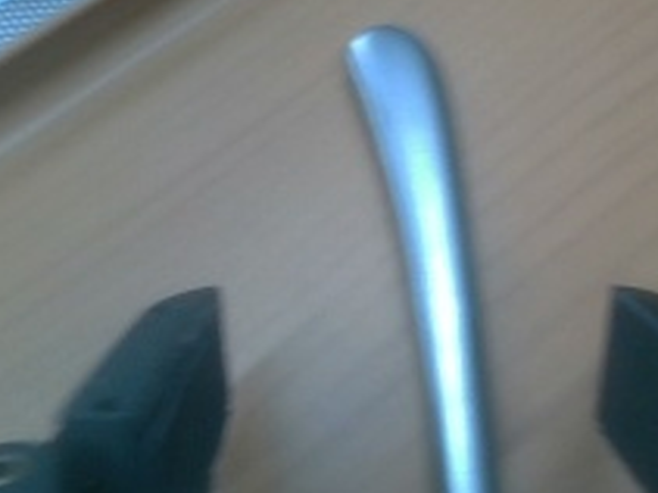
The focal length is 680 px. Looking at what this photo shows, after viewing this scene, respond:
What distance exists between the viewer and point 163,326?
3.30 inches

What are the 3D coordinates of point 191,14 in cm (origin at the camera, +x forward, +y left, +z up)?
(15.4, 3.0, 5.1)

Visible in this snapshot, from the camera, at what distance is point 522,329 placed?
127 millimetres

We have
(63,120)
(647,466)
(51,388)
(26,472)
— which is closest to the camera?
(26,472)

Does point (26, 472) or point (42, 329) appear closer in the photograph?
point (26, 472)

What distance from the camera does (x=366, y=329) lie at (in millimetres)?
128

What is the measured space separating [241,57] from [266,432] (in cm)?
8.0

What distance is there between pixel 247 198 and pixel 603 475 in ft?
0.280

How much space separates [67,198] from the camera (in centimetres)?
13.8

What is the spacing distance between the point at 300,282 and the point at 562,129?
0.212ft

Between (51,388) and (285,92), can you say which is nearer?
(51,388)

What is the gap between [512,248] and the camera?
0.438 ft

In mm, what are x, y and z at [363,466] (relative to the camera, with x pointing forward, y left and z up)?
(118, -6, -39)

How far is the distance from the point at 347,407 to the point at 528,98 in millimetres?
77

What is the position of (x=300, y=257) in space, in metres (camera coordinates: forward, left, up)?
(0.133, 0.005, -0.002)

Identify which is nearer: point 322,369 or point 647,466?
point 647,466

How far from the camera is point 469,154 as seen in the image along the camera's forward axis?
0.465 feet

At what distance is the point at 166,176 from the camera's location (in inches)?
5.50

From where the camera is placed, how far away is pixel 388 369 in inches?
4.91

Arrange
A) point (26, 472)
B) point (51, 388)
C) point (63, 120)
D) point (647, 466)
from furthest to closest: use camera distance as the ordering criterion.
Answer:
1. point (63, 120)
2. point (51, 388)
3. point (647, 466)
4. point (26, 472)

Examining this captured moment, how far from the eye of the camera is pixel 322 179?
140 millimetres

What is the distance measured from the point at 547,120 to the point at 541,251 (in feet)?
0.100

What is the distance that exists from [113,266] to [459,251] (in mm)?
67
